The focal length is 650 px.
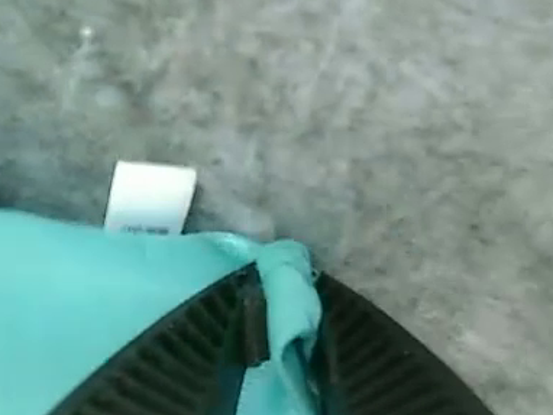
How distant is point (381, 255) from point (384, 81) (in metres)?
0.04

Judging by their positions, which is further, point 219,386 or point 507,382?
point 507,382

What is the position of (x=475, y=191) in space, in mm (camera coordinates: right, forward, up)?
(35, 113, 3)

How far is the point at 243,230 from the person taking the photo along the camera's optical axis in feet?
0.40

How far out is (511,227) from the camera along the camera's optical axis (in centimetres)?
11.7

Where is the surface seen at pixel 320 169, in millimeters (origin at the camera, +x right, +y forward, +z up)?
(8, 114, 7)

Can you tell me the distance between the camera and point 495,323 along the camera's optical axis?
0.13 m

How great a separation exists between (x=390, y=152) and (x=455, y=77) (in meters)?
0.02

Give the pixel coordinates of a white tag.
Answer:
(149, 195)

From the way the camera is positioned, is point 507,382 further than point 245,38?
Yes

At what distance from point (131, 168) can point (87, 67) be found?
0.02 metres

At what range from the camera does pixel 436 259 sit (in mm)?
123

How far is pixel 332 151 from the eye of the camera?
4.40 inches

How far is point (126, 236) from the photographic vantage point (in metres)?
0.12

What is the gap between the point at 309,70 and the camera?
10.4 cm

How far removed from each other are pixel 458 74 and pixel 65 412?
7.5cm

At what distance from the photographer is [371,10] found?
0.10 m
